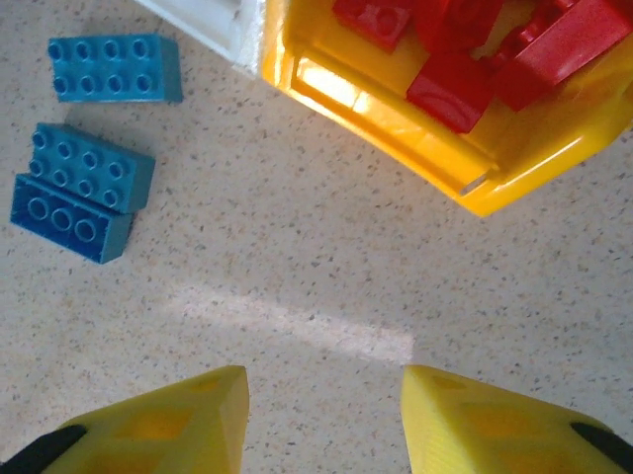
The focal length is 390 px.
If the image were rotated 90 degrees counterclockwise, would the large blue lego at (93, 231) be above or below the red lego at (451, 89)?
Below.

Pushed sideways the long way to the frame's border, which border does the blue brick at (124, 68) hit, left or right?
Right.

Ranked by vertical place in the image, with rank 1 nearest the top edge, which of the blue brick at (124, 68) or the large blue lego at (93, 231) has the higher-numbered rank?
The large blue lego.

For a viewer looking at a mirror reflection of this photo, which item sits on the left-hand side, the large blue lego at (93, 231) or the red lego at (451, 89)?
The red lego.

